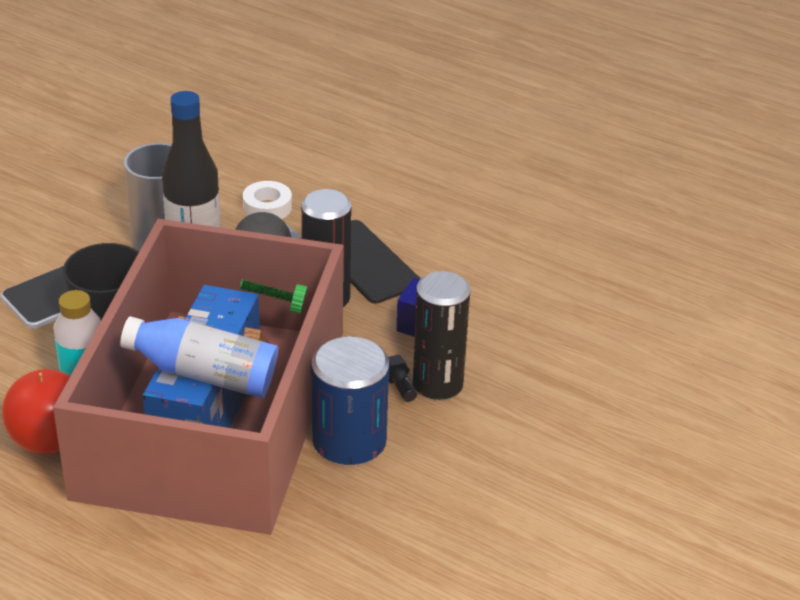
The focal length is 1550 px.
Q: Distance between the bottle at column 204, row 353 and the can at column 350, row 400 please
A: about 0.14 metres
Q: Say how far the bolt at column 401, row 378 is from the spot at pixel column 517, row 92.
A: about 0.63 metres
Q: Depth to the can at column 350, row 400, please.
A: about 1.46 metres
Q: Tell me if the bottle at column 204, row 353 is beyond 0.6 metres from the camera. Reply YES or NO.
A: YES
